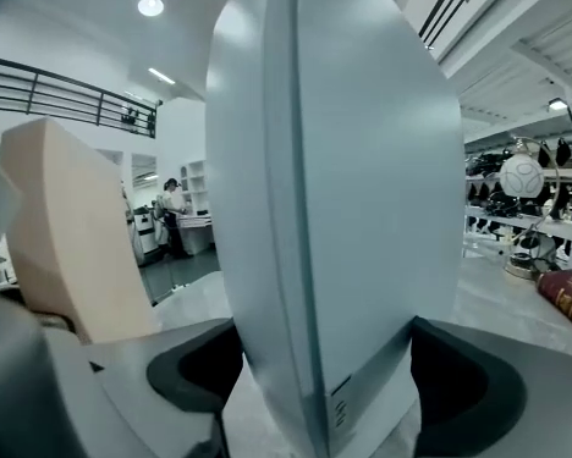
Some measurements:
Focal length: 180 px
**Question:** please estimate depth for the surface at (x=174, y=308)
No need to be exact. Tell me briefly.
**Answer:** Relative to the camera, the surface at (x=174, y=308) sits at a depth of 17 in.

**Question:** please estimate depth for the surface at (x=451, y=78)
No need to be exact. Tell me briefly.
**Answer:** Relative to the camera, the surface at (x=451, y=78) sits at a depth of 48 in.

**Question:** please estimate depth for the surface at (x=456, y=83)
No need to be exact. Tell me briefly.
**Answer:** Relative to the camera, the surface at (x=456, y=83) sits at a depth of 52 in.

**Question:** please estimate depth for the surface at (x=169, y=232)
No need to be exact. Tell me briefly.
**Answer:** Relative to the camera, the surface at (x=169, y=232) sits at a depth of 140 in.

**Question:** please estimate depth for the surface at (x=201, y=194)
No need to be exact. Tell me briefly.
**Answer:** Relative to the camera, the surface at (x=201, y=194) sits at a depth of 153 in.

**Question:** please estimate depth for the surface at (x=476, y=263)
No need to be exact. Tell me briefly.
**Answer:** Relative to the camera, the surface at (x=476, y=263) sits at a depth of 16 in.

